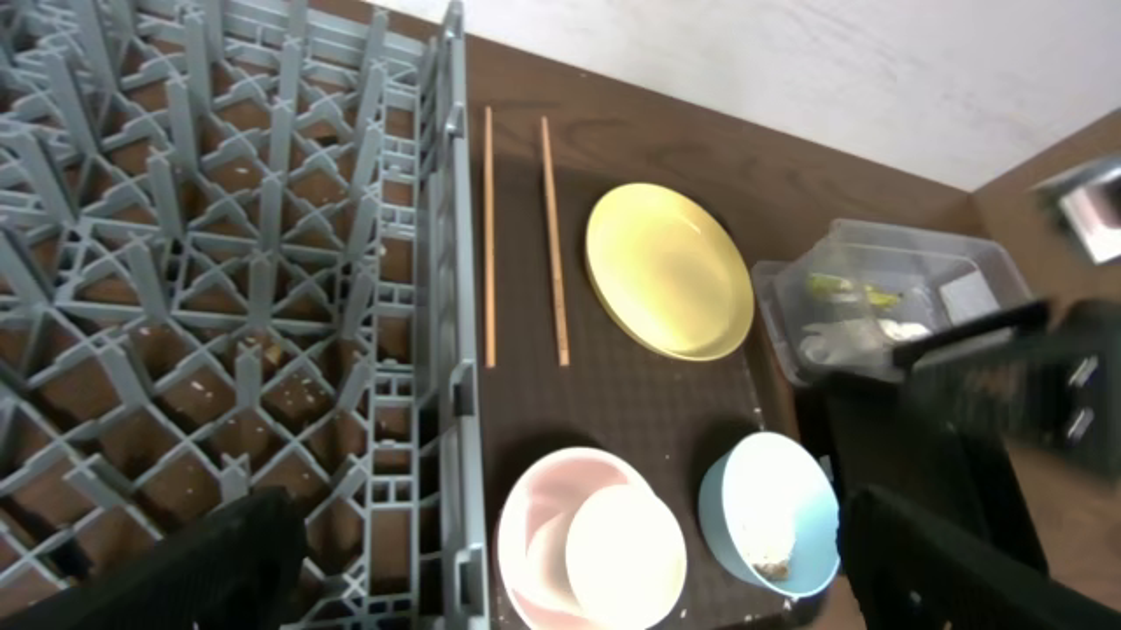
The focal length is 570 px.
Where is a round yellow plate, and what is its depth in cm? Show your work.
Location: (668, 270)
Endpoints: (598, 204), (738, 344)
Size in pixels = sqrt((738 - 598)**2 + (344 - 204)**2) = 198 px
True size ~ 18.4 cm
Distance = focal length * true size / size in pixels = 570 * 18.4 / 198 = 53.0 cm
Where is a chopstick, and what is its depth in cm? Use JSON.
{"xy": [547, 149], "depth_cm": 54.2}
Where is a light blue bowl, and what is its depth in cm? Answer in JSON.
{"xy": [768, 461], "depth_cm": 46.9}
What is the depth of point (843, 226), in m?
0.54
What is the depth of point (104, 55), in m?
0.36
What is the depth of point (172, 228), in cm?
34.0
